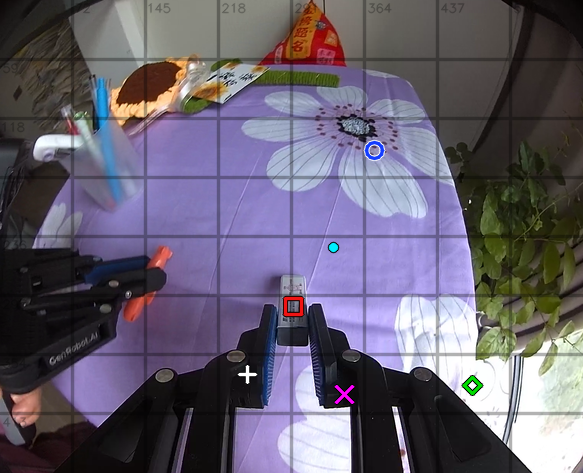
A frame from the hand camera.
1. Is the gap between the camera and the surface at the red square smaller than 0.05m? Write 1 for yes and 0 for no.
0
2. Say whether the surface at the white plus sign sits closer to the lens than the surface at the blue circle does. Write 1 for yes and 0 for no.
1
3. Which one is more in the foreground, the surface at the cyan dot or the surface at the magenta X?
the surface at the magenta X
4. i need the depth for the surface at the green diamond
around 0.11m
